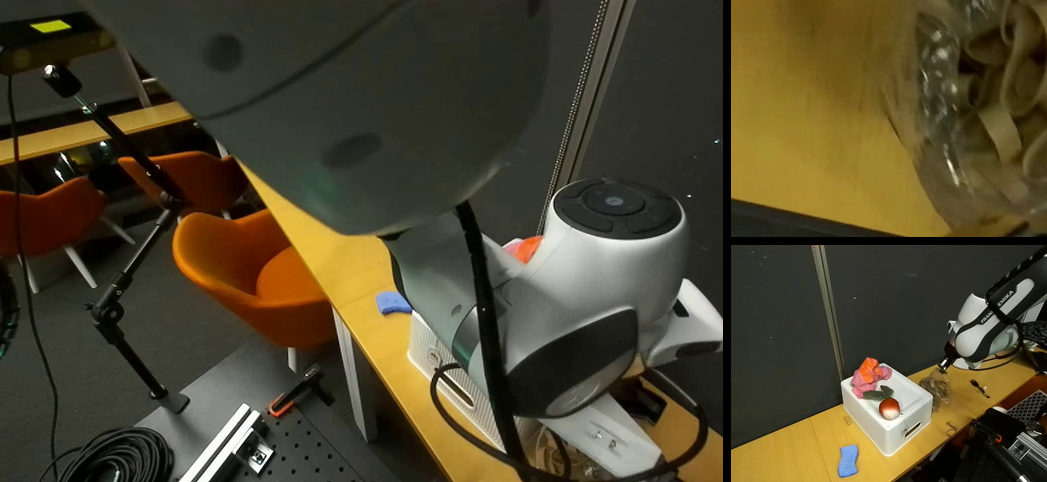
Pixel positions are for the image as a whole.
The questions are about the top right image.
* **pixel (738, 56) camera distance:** 49 cm
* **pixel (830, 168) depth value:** 54 cm
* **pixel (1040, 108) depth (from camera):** 25 cm
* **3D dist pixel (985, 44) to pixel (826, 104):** 25 cm
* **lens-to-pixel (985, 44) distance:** 27 cm
